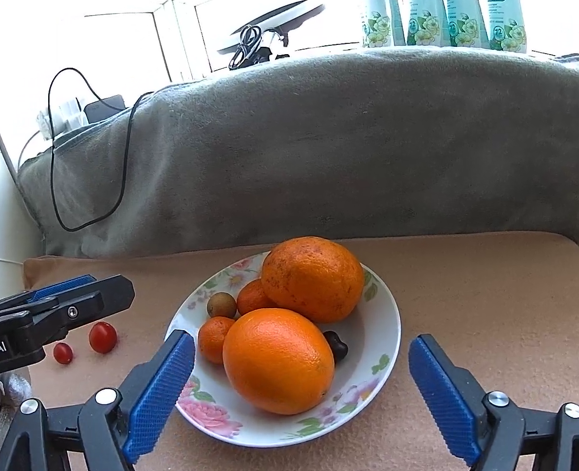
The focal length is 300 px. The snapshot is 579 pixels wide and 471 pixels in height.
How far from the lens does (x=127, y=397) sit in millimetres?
67

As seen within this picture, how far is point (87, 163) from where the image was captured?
291 millimetres

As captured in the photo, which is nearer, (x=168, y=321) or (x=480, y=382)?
(x=480, y=382)

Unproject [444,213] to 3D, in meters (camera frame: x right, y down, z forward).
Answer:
(0.146, -0.022, 0.257)

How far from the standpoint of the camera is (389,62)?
0.634ft

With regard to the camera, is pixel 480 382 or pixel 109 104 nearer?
pixel 480 382

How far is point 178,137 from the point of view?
25.1 centimetres

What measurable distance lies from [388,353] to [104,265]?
0.403 m

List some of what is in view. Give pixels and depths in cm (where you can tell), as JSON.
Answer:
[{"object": "speckled orange", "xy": [311, 278], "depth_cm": 18.0}, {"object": "plate", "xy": [387, 336], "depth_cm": 18.3}, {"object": "dark fruit", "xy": [336, 344]}]

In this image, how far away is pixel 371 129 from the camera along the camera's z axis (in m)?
0.225

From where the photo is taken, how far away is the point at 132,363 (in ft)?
0.783

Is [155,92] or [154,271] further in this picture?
[154,271]

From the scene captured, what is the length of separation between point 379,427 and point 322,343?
6.9 cm

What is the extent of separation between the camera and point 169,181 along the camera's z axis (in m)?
0.273

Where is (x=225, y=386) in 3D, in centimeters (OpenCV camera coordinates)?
(-4.7, 10.9, 19.6)

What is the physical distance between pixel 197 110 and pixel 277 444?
10.12 inches

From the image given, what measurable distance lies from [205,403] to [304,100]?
234 millimetres

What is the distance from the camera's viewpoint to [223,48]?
0.463 meters
